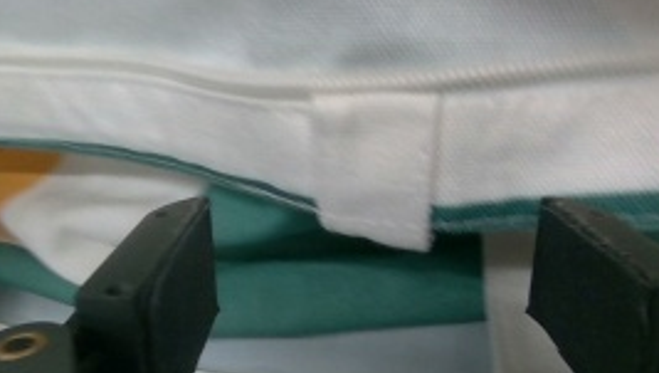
Using depth, how far is the hem at (x=376, y=142) from the spot at (x=149, y=272)? [centimeters]
6.6 centimeters
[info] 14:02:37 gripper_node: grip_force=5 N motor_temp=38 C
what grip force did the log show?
5 N
Estimate how far from the lens the hem at (x=376, y=142) is. [centimeters]
12.8 centimeters
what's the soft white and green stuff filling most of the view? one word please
fabric
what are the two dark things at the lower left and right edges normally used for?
they're gripper fingers, used for grabbing and holding things.
From the camera, how far is the spot at (x=117, y=233)? [centimeters]
19.9 centimeters
Using depth, how far is the spot at (x=605, y=327) from the spot at (x=657, y=359)? [centimeters]
1.0 centimeters
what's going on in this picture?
a close-up of white, green and orange fabric with a small white tab on it, seen between two dark gripper fingers.
